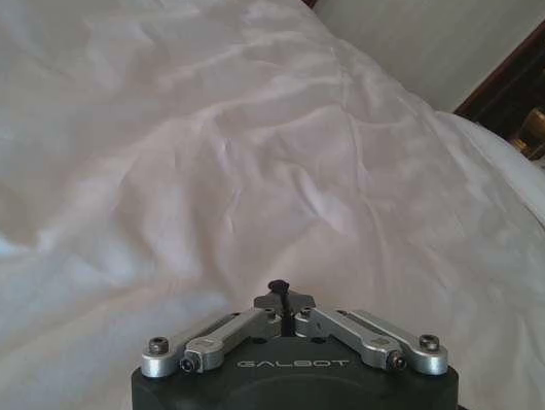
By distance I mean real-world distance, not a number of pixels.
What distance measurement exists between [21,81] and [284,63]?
18.14 inches

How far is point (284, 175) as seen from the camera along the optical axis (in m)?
0.347

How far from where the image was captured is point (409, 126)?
2.910 ft

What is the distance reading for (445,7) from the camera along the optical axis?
309.6 cm

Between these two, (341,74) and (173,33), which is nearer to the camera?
(173,33)

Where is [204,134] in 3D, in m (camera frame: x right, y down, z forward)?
(-0.053, -0.054, 0.314)

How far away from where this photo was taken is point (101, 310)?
6.43 inches

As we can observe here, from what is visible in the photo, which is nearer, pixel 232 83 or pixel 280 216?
pixel 280 216

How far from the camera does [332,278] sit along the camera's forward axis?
0.924 feet

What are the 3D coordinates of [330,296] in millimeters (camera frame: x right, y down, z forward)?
(38, 60, 268)

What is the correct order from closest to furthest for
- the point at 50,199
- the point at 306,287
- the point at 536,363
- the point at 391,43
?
the point at 50,199, the point at 306,287, the point at 536,363, the point at 391,43

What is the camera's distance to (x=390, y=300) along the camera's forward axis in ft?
1.025

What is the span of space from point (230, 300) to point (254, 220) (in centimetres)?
7.3

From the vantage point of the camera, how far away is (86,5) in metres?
0.347

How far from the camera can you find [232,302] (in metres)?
0.215

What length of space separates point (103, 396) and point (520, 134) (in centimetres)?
267.8

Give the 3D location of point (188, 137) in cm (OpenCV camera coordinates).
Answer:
(-6.3, -5.0, 30.1)

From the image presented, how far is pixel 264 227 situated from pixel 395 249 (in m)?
0.152

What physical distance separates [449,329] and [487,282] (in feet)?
0.553

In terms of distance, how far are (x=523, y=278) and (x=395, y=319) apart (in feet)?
1.289

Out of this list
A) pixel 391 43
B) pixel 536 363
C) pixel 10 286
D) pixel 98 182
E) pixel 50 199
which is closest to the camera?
pixel 10 286

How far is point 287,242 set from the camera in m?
0.280

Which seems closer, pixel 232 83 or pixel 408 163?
pixel 232 83
